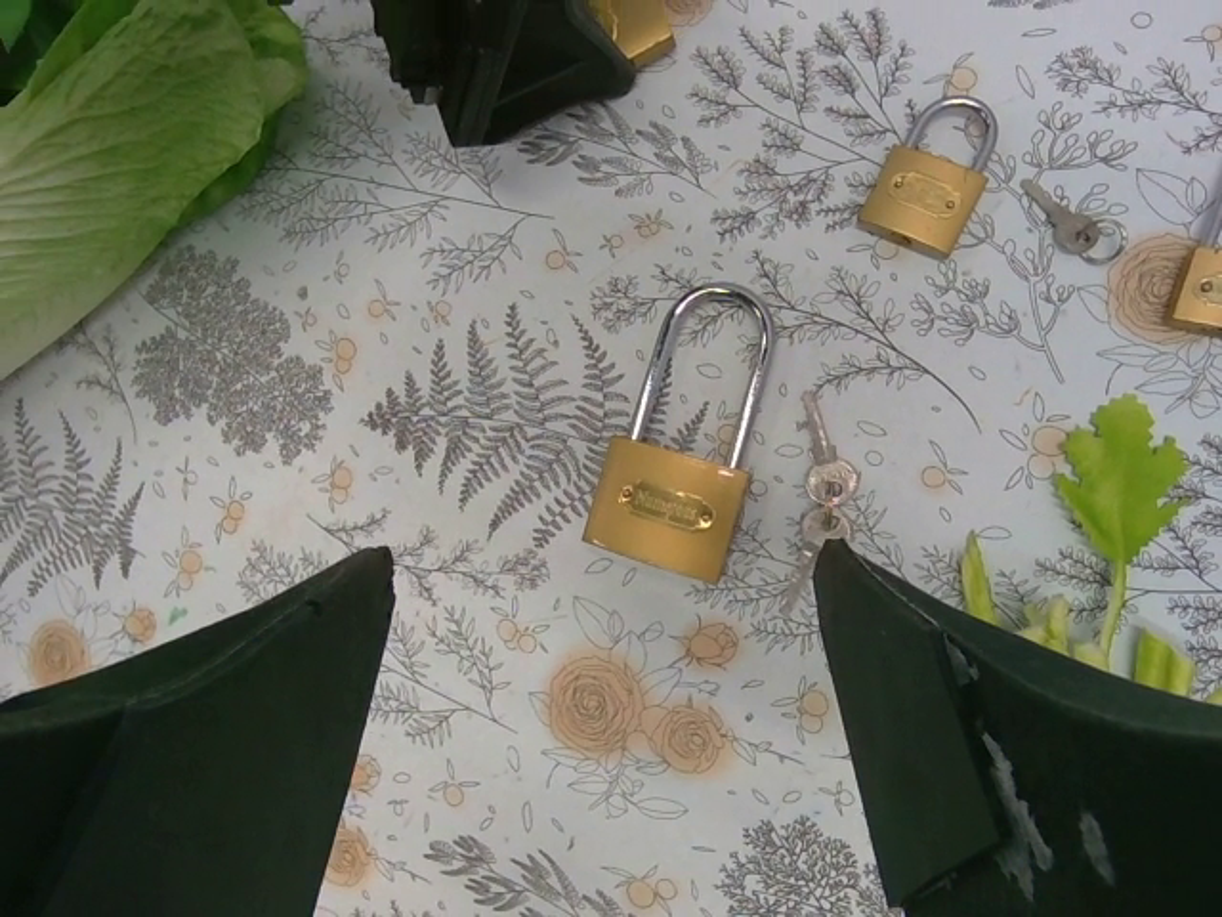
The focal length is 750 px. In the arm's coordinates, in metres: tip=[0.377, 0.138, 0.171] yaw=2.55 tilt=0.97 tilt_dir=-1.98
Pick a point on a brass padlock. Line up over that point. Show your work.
Brass padlock: pixel (669, 507)
Going straight down, the gripper lands at: (705, 543)
Error right in the image ≈ -0.014 m
Error up in the image ≈ 0.014 m
Image right, in the arm's axes = (cos(yaw), sin(yaw)) = (cos(2.55), sin(2.55)) = (-0.830, 0.558)
Image up, in the arm's axes = (-sin(yaw), cos(yaw)) = (-0.558, -0.830)
Move = error right × image right + error up × image up = -0.014 × (-0.830, 0.558) + 0.014 × (-0.558, -0.830) = (0.004, -0.019) m
New position = tip + move = (0.377, 0.138) + (0.004, -0.019) = (0.381, 0.119) m
Length of the move = √(0.004² + (-0.019)²) = 0.019 m
Lined up already (within 0.02 m)? 0.019 < 0.02, so yes
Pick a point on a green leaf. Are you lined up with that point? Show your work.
Green leaf: pixel (1121, 507)
Going straight down, the gripper lands at: (705, 543)
Error right in the image ≈ 0.145 m
Error up in the image ≈ 0.013 m
Image right, in the arm's axes = (cos(yaw), sin(yaw)) = (cos(2.55), sin(2.55)) = (-0.830, 0.558)
Image up, in the arm's axes = (-sin(yaw), cos(yaw)) = (-0.558, -0.830)
Move = error right × image right + error up × image up = 0.145 × (-0.830, 0.558) + 0.013 × (-0.558, -0.830) = (-0.128, 0.070) m
New position = tip + move = (0.377, 0.138) + (-0.128, 0.070) = (0.249, 0.208) m
Length of the move = √((-0.128)² + 0.070²) = 0.146 m
Lined up (within 0.02 m)? 0.146 ≥ 0.02, so no
